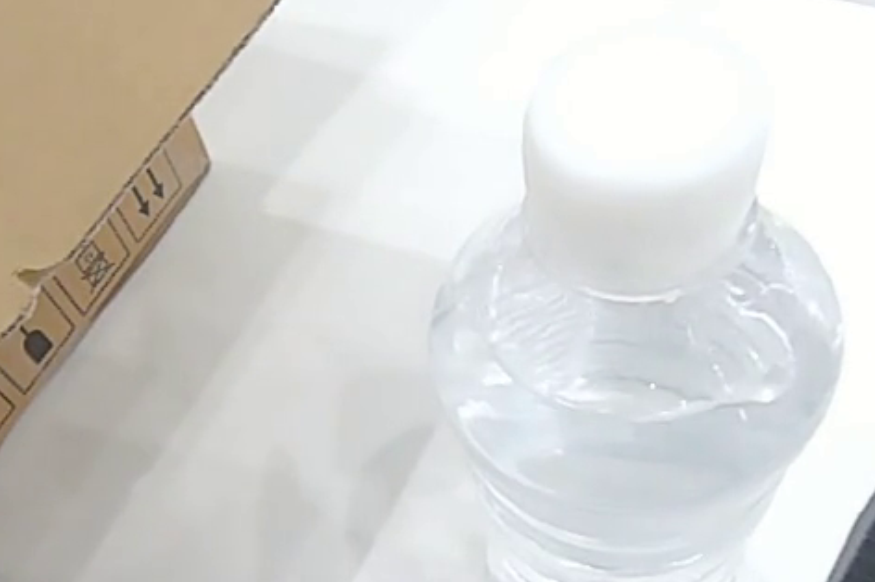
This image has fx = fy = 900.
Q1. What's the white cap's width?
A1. Approx. 28 millimeters

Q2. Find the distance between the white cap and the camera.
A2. Approx. 105 millimeters

